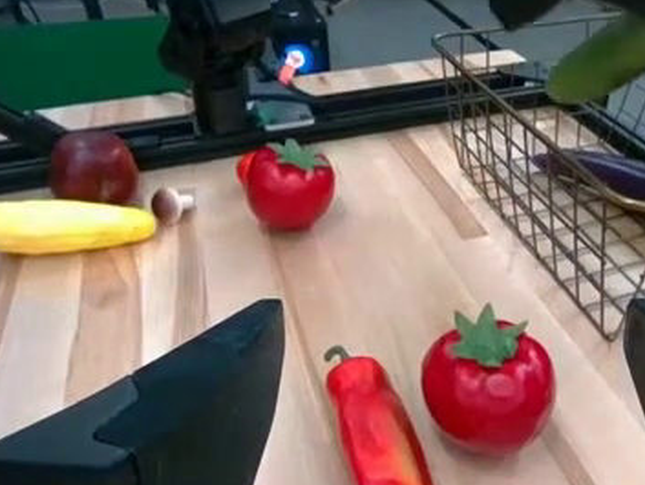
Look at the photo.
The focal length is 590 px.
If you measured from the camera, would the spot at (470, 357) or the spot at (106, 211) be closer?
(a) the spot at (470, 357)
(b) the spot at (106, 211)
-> a
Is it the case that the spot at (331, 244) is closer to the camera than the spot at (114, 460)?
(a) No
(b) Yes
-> a
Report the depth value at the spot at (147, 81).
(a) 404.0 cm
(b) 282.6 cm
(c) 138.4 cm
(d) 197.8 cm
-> c
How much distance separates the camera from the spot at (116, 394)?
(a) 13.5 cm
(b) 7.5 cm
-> b
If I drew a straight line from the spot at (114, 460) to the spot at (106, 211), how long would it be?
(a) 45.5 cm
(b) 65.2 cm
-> a
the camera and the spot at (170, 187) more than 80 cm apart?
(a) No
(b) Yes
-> a
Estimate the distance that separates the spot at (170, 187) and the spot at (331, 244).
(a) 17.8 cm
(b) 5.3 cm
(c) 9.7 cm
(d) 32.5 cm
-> a
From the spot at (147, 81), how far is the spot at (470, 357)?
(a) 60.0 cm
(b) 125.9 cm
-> b
